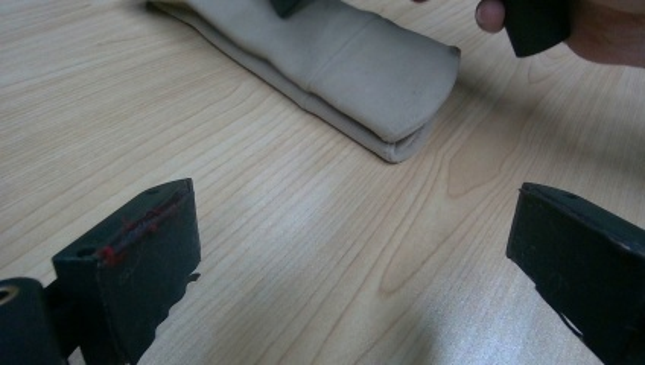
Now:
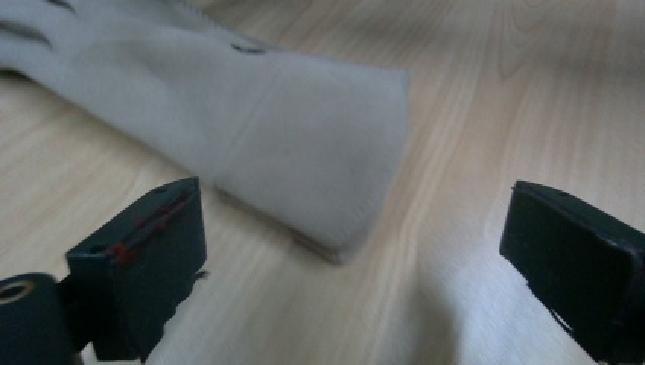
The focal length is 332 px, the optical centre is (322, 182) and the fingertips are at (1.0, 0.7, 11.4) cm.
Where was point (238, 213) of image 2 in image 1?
[314, 120]
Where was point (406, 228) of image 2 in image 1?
[442, 154]
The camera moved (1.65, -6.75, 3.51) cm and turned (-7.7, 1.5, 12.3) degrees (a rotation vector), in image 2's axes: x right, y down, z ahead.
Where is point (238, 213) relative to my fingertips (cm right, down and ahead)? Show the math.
Same point in image 1: (314, 120)
Lens distortion: small
Corrected for the turn = (314, 120) rotated by (7.7, -1.5, -12.3) degrees = (287, 77)
Parallax in y = 77 − 213 = -136 px
Pixels from centre = 77 − 182 = -105 px
Depth = (focal length × move down − pixels from centre × move ahead) / parallax = (332 × (-6.75) − (-105) × 3.51) / (-136) = (-2241 − (-368.55)) / (-136) = -1872.45 / (-136) = 13.8 cm
Right of the camera = (x − centre x) × depth / focal length = (238 − 322) × 13.8 / 332 = -3.5 cm
Down from the camera = (y − centre y) × depth / focal length = (213 − 182) × 13.8 / 332 = 1.3 cm
From the fingertips = (right, down, depth) − fingertips = (-3.5, 1.3, 13.8) − (1.0, 0.7, 11.4) = (-4.5, 0.6, 2.4) cm
Would closing now pinch that exact spot? no
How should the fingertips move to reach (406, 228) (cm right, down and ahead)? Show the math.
Same point in image 1: (442, 154)
Lens distortion: small
Corrected for the turn = (442, 154) rotated by (7.7, -1.5, -12.3) degrees = (422, 84)
Parallax in y = 84 − 228 = -144 px
Pixels from centre = 84 − 182 = -98 px
Depth = (focal length × move down − pixels from centre × move ahead) / parallax = (332 × (-6.75) − (-98) × 3.51) / (-144) = (-2241 − (-343.98)) / (-144) = -1897.02 / (-144) = 13.2 cm
Right of the camera = (x − centre x) × depth / focal length = (406 − 322) × 13.2 / 332 = 3.3 cm
Down from the camera = (y − centre y) × depth / focal length = (228 − 182) × 13.2 / 332 = 1.8 cm
From the fingertips = (right, down, depth) − fingertips = (3.3, 1.8, 13.2) − (1.0, 0.7, 11.4) = (2.3, 1.1, 1.8) cm
Would closing now pinch that exact spot? maybe
